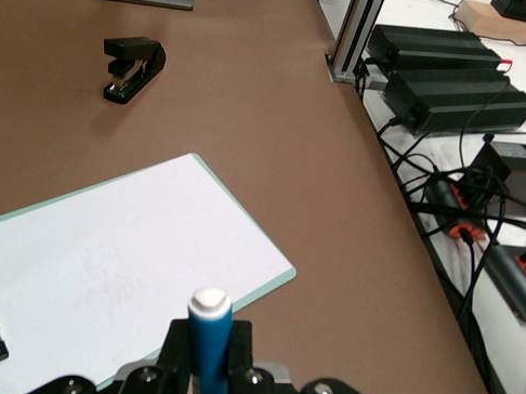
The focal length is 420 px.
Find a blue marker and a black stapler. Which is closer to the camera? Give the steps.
Blue marker: at (210, 317), depth: about 13.6 cm
Black stapler: at (141, 55), depth: about 62.1 cm
Compare the depths: 13.6 < 62.1
Answer: blue marker
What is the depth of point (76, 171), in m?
0.51
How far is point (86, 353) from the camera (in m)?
0.37
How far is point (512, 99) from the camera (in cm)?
73.6
